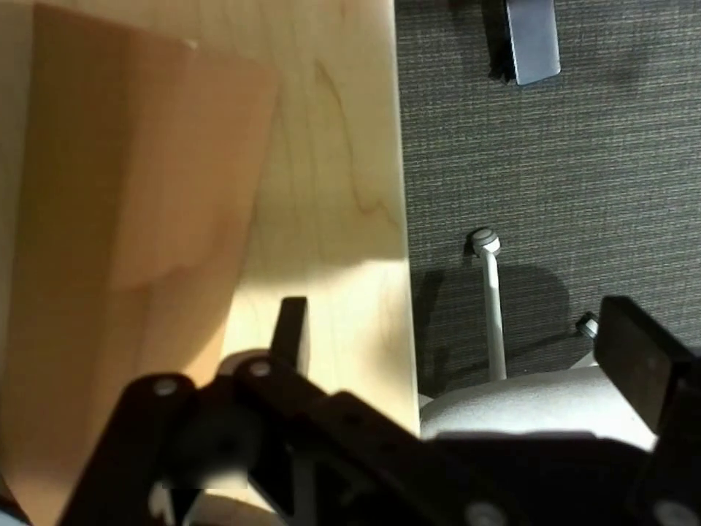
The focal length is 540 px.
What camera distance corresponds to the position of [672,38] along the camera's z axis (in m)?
1.007

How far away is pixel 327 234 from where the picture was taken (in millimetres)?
211

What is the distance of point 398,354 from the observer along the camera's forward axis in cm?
23.7

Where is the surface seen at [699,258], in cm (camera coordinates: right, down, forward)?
(78.7, -1.1, 119.8)

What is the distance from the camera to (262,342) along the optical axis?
0.733ft

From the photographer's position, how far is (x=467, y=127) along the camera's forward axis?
1.003m

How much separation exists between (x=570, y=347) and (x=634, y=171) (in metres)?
0.410

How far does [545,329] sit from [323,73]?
1120 millimetres

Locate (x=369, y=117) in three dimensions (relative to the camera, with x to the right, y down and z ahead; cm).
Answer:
(0.7, -5.4, 19.8)

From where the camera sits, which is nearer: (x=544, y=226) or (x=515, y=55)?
(x=515, y=55)

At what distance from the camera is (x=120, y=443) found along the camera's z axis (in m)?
0.092

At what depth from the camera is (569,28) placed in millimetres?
968

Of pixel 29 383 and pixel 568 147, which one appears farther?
pixel 568 147

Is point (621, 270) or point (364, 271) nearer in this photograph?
point (364, 271)

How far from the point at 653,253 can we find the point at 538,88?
0.473 meters

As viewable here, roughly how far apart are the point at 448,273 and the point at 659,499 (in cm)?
105.0

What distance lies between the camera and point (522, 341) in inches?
47.03

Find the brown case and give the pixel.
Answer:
(178,182)
